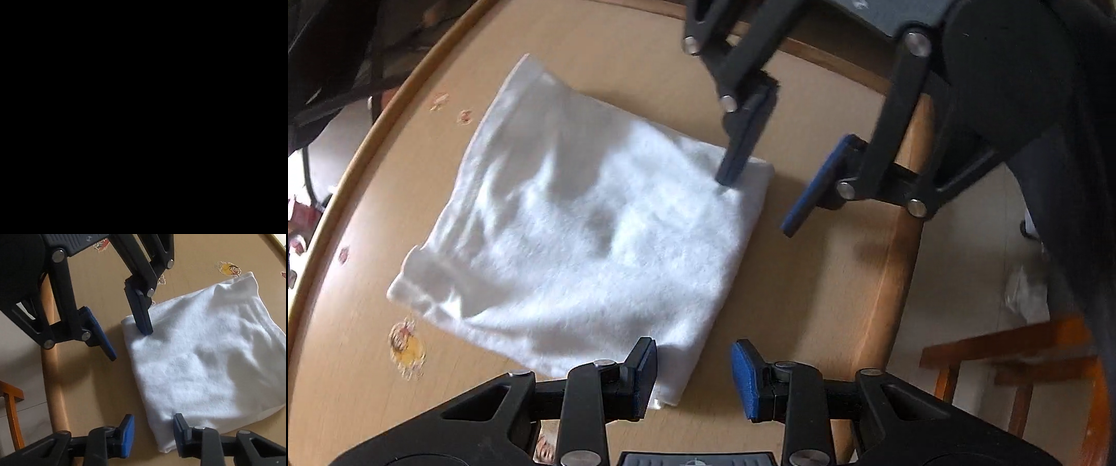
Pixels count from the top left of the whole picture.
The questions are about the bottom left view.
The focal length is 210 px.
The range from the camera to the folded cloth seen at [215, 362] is eighteen centimetres.
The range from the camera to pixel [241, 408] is sixteen centimetres.
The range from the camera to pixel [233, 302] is twenty centimetres.
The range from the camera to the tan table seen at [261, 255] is twenty-six centimetres.
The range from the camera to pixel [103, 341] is fifteen centimetres.
